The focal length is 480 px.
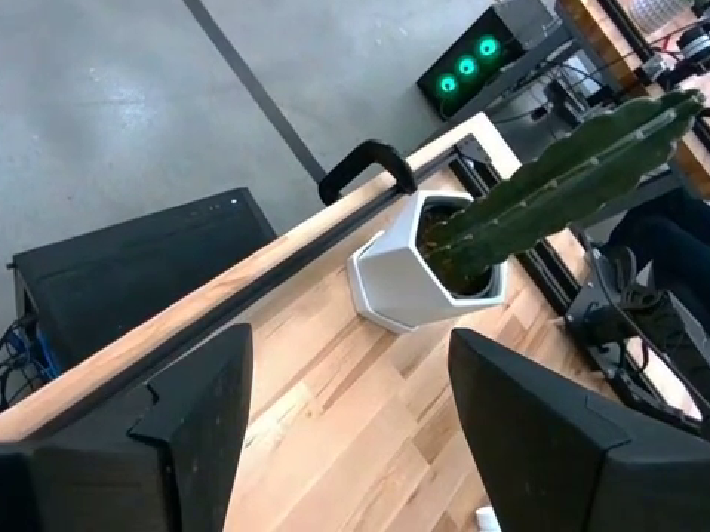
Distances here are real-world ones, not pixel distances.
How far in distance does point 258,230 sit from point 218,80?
99.8 cm

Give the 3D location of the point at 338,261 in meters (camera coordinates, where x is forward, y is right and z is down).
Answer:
(0.599, -0.022, -0.005)

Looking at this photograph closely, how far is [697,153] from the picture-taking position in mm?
1509

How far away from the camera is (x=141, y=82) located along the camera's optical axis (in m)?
1.509

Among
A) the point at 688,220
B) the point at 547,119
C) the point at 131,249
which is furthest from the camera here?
the point at 547,119

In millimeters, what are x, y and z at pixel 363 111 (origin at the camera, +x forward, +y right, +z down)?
(2040, 33, -650)

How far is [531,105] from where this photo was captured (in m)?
2.474

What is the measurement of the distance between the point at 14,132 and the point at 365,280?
3.991 ft

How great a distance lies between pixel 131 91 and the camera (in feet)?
4.836

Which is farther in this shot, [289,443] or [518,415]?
[289,443]

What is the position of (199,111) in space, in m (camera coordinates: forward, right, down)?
(1.585, -0.528, -0.521)

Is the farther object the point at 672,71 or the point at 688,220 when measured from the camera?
the point at 688,220

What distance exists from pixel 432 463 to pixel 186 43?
1657mm

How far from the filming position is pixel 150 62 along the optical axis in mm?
1555

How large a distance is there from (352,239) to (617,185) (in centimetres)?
31.2

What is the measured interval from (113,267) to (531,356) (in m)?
0.672

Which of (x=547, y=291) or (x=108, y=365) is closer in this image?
(x=108, y=365)

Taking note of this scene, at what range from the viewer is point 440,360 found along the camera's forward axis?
2.080ft

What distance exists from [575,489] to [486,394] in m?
0.025

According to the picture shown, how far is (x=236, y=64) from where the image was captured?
176.2 cm

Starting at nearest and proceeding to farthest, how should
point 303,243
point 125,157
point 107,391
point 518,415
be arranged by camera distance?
point 518,415, point 107,391, point 303,243, point 125,157

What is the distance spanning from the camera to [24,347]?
32.46 inches

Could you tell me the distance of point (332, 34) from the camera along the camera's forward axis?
7.003 feet
